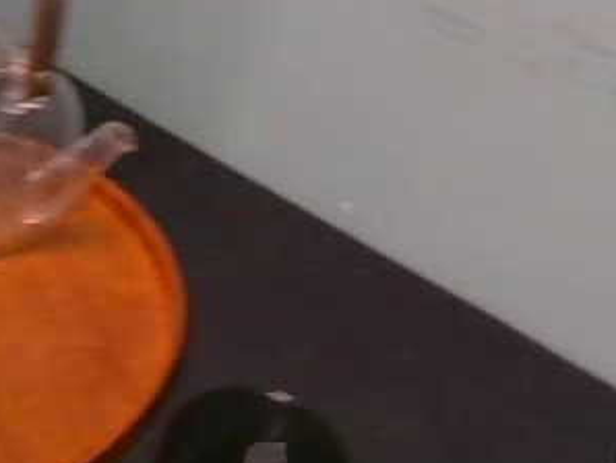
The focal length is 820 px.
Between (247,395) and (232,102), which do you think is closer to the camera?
(247,395)

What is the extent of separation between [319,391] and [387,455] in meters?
0.050

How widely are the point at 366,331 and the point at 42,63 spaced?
219 millimetres

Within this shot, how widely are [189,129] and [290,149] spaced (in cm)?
9.0

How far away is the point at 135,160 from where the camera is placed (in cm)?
57.4

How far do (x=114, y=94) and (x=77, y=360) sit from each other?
1.082ft

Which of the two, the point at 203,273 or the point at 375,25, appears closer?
the point at 203,273

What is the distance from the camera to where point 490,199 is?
518 millimetres

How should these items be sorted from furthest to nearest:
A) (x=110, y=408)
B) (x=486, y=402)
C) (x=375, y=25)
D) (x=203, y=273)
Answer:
(x=375, y=25)
(x=203, y=273)
(x=486, y=402)
(x=110, y=408)

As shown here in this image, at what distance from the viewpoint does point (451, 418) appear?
0.421 meters

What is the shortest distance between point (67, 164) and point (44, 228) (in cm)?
3.9

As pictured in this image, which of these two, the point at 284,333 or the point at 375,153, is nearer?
the point at 284,333

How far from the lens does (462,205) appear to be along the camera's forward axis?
1.741 ft

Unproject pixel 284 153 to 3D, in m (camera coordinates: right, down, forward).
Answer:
(-0.016, -0.056, 0.595)

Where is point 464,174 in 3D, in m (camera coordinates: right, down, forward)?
(0.102, -0.037, 0.523)

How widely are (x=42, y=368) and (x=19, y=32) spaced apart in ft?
1.356

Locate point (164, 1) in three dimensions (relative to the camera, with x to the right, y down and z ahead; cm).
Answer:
(-10.3, -16.9, 61.4)

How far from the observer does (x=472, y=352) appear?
477mm

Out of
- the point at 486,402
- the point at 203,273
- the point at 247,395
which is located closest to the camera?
the point at 247,395

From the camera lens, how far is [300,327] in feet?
1.489

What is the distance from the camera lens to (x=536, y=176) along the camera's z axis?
0.497m

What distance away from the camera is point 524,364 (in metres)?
0.481

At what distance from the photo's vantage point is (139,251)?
1.542 feet
